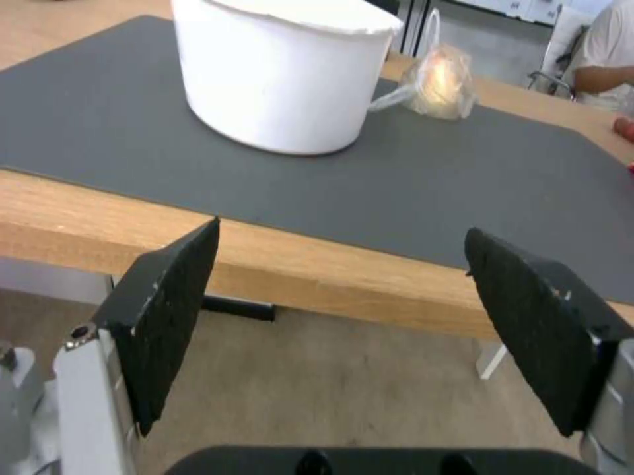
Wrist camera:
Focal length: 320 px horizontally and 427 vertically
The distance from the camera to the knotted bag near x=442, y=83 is 43.4cm.
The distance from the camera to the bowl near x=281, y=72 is 25.2cm.
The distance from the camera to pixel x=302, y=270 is 21.0cm.
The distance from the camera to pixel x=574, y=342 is 8.1cm.
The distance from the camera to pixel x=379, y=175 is 31.4cm.
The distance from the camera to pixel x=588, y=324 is 7.9cm.
